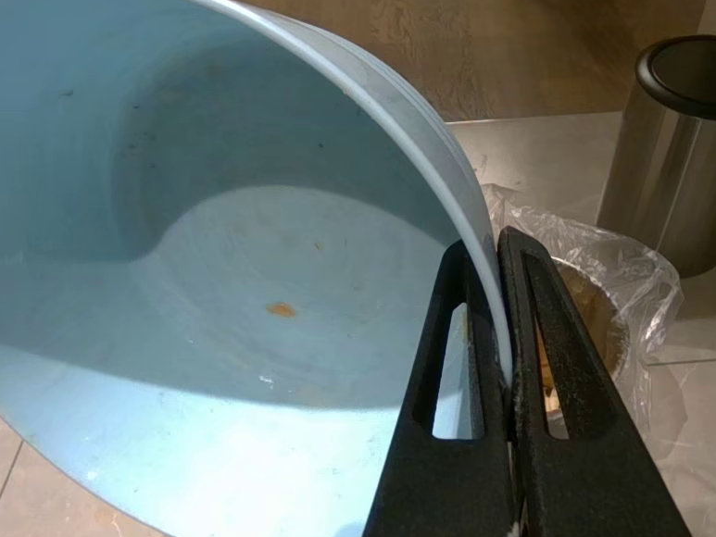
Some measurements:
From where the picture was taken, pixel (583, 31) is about 144 cm away.
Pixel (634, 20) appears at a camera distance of 145 cm.
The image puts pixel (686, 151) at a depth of 73 cm.
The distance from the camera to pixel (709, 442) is 72 cm.
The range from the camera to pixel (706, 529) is 66 cm.
